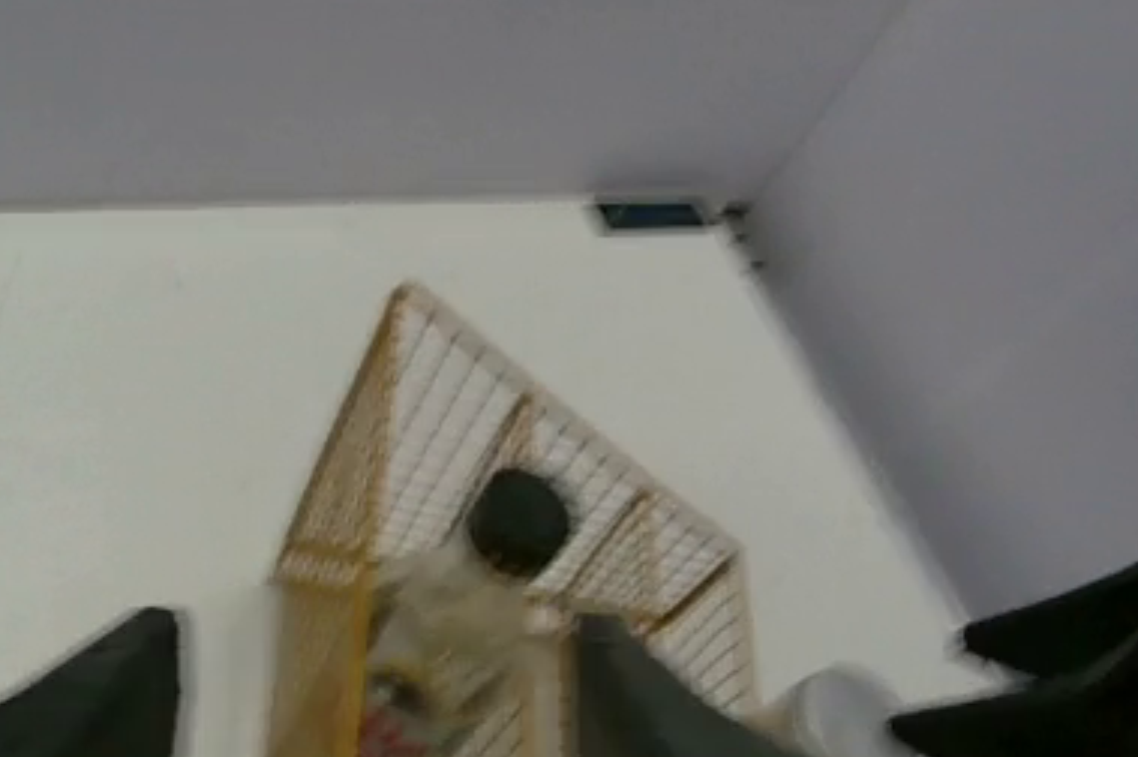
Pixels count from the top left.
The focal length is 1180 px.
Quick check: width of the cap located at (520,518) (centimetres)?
3.1 centimetres.
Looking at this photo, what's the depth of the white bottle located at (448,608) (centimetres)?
38.3 centimetres.
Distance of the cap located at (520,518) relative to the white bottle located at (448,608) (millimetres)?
48 millimetres.
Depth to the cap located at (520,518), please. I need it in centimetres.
35.1 centimetres.
